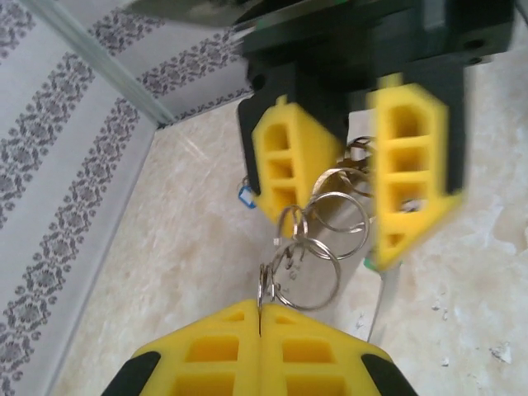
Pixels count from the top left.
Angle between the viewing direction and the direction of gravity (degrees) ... 46
